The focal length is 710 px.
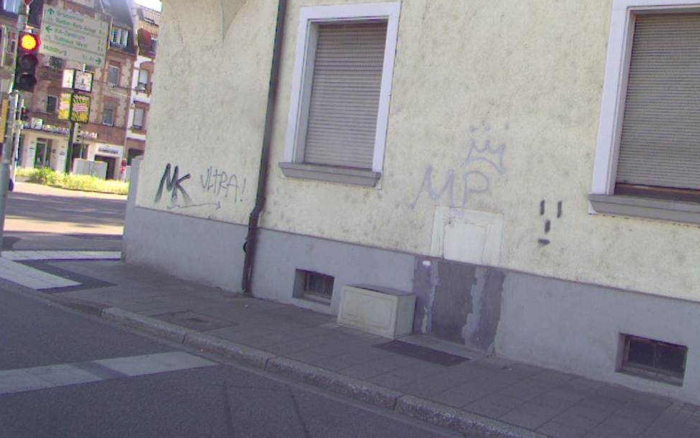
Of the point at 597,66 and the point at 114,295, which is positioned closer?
the point at 597,66

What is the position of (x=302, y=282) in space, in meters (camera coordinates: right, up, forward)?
(-0.56, -0.76, 8.86)

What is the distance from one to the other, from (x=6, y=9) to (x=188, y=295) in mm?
64755

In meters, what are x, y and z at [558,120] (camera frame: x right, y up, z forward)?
(2.09, 0.95, 6.87)

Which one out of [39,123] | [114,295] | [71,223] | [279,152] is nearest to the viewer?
[114,295]

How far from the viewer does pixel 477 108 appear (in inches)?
292

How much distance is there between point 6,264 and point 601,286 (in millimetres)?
7957

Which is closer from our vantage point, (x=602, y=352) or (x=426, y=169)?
(x=602, y=352)

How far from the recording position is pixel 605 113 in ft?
21.6

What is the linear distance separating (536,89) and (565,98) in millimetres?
331

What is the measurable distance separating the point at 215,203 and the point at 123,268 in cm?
186

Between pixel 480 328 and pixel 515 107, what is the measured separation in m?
2.23

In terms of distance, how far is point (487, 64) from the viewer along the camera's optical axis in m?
7.35

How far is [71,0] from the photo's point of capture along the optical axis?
205 ft

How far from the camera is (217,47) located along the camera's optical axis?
988cm

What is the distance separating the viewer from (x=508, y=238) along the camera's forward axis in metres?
7.15

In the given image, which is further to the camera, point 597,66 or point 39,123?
point 39,123

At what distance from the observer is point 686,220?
6.02 meters

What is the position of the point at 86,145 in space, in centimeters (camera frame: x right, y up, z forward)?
(-2306, 624, 6513)

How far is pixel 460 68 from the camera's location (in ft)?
24.8

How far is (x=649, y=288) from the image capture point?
20.6 ft

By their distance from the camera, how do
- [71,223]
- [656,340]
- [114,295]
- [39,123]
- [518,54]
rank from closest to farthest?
[656,340]
[518,54]
[114,295]
[71,223]
[39,123]

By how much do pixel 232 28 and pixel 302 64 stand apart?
1373mm
